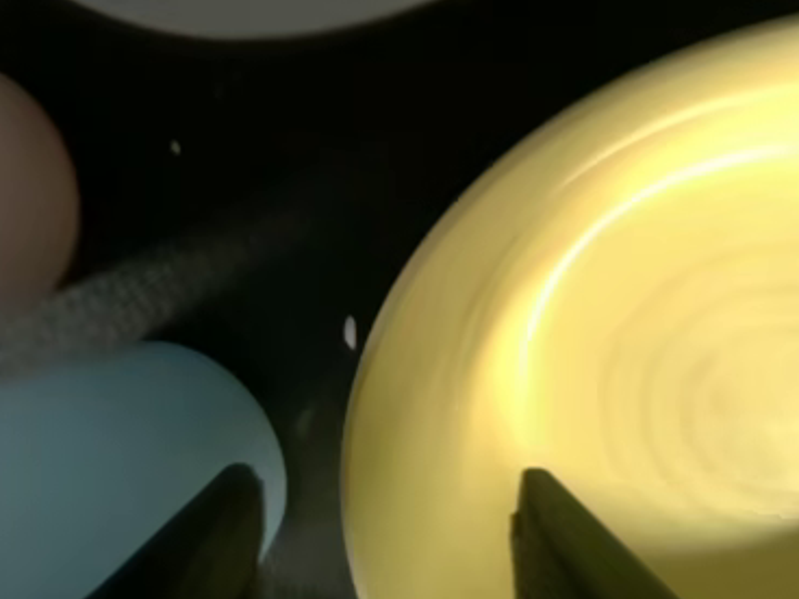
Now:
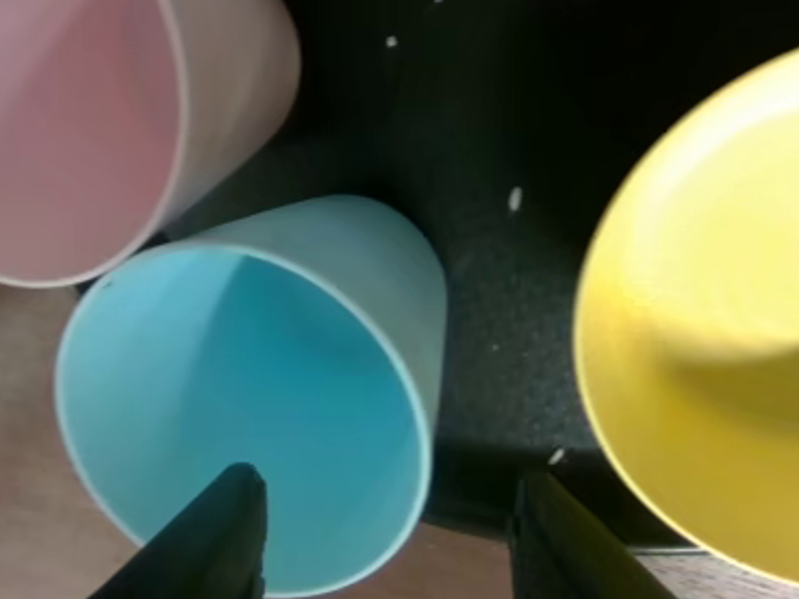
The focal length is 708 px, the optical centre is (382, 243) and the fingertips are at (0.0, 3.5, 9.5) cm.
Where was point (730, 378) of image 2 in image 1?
[678, 574]
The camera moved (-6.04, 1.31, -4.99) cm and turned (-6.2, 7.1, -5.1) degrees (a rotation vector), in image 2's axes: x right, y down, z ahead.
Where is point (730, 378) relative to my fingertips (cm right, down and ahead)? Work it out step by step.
Same point in image 1: (678, 574)
Lens distortion: small
Without the rotation = (678, 574) rotated by (6.2, -7.1, 5.1) degrees = (545, 493)
Disparity in x = 545 - 730 = -185 px
Pixels from centre = 545 - 382 = 163 px
Depth = (focal length * move right - pixels from centre * move ahead) / disparity = (708 * (-6.04) - 163 * (-4.99)) / (-185) = (-4276.32 - (-813.37)) / (-185) = -3462.95 / (-185) = 18.7 cm
Right of the camera = (x - centre x) * depth / focal length = (730 - 382) * 18.7 / 708 = 9.2 cm
Down from the camera = (y - centre y) * depth / focal length = (378 - 243) * 18.7 / 708 = 3.6 cm
From the fingertips = (right, down, depth) - fingertips = (9.2, 3.6, 18.7) - (0.0, 3.5, 9.5) = (9.2, 0.1, 9.2) cm
Would closing now pinch that exact spot? no
